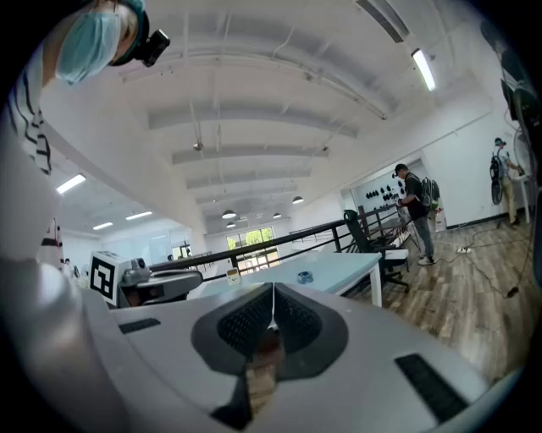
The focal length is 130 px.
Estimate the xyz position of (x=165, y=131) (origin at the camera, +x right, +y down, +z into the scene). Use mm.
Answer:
(-2539, -2075, 2180)

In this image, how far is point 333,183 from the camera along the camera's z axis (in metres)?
5.40

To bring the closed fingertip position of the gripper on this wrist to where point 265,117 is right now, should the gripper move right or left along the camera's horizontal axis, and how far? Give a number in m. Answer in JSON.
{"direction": "left", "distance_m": 0.145}

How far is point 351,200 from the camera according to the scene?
606.0cm

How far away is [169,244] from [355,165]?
826.6cm

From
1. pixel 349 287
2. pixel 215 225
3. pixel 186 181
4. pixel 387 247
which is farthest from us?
pixel 215 225

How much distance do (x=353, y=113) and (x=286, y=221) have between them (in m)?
5.39

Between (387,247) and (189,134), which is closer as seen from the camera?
(387,247)

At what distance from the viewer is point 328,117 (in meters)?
2.92

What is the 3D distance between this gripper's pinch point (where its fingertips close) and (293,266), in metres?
1.09

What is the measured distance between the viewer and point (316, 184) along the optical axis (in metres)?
6.37

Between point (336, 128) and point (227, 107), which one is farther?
point (336, 128)

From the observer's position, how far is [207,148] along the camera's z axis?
3.26 m

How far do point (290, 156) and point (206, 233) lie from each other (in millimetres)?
5425

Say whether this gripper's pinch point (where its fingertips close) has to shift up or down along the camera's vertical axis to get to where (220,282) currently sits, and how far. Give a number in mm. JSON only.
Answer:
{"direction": "down", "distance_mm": 546}

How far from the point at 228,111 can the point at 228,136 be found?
2.938ft

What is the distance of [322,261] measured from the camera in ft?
3.39

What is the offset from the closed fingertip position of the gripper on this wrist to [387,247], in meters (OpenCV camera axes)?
(1.272, 0.268, 0.998)

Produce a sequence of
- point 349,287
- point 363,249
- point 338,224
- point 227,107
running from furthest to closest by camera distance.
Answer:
point 227,107, point 338,224, point 363,249, point 349,287

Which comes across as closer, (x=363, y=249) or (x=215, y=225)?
(x=363, y=249)

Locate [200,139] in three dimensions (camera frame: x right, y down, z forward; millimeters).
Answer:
(-1430, -1565, 2131)

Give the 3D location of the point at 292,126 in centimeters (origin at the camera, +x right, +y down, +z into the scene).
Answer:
(59.6, -265.1, 320.9)

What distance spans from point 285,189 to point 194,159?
4.37 meters

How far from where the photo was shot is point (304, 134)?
3.60 m

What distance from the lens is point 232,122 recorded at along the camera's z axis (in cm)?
267.5

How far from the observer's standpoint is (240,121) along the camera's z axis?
271.7 cm

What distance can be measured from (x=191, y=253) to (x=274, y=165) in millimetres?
5109
